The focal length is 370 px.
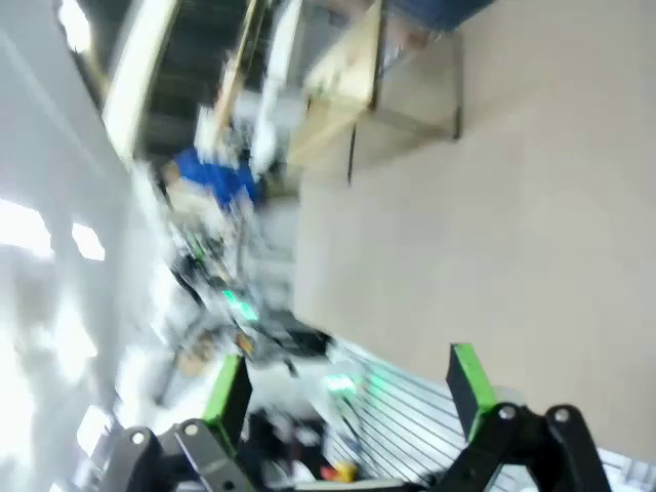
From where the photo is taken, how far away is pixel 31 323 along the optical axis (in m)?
2.325

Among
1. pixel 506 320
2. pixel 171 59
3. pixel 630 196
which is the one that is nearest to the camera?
pixel 630 196

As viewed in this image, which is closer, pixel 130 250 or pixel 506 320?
pixel 506 320

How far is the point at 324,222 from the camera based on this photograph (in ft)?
3.429

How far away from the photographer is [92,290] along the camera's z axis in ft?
13.549

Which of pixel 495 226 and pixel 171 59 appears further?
pixel 171 59

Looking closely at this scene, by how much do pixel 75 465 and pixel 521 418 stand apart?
451.1 centimetres

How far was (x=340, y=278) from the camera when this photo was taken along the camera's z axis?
0.897 m

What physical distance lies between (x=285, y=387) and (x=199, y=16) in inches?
246.76

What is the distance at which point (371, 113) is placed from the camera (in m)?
0.479

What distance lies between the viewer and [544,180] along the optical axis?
0.375 m

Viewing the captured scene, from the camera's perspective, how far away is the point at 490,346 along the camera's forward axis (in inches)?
16.92

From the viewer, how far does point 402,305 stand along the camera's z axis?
0.637 metres

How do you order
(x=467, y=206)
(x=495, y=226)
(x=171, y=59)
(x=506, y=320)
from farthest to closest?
(x=171, y=59), (x=467, y=206), (x=495, y=226), (x=506, y=320)

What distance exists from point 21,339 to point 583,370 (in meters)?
3.257

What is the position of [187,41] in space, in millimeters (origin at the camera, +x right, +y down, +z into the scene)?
(-2323, -3487, 5074)

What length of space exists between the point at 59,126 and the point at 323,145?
3232 mm

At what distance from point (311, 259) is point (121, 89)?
5.750 m

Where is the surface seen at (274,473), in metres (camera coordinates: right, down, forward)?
(-0.425, 1.732, 2.532)

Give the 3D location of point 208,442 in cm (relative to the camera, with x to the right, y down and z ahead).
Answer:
(-3.2, 5.1, 8.7)

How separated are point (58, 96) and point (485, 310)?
3.498m

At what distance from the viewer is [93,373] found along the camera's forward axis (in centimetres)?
406.0
